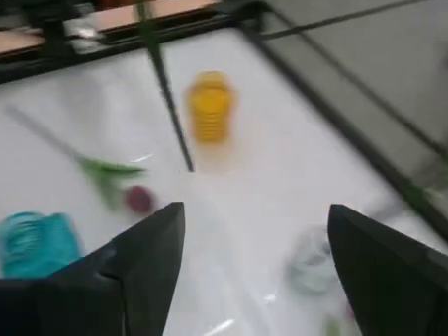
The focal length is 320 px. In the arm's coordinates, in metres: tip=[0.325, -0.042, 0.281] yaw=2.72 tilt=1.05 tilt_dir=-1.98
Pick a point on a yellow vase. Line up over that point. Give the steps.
Yellow vase: at (211, 106)
Where the gripper would land: below the picture
Offset right in the picture ≈ -0.042 m
Offset up in the picture ≈ 0.289 m
Picture right, in the arm's axes = (cos(yaw), sin(yaw)) = (cos(2.72), sin(2.72)) = (-0.912, 0.409)
Picture up, in the arm's axes = (-sin(yaw), cos(yaw)) = (-0.409, -0.912)
Move = offset right × picture right + offset up × picture up = -0.042 × (-0.912, 0.409) + 0.289 × (-0.409, -0.912) = (-0.080, -0.281) m
New position = tip + move = (0.325, -0.042) + (-0.080, -0.281) = (0.245, -0.323) m
Distance to move = √((-0.080)² + (-0.281)²) = 0.292 m
Lined up before moving (within 0.02 m)? 0.292 ≥ 0.02, so no
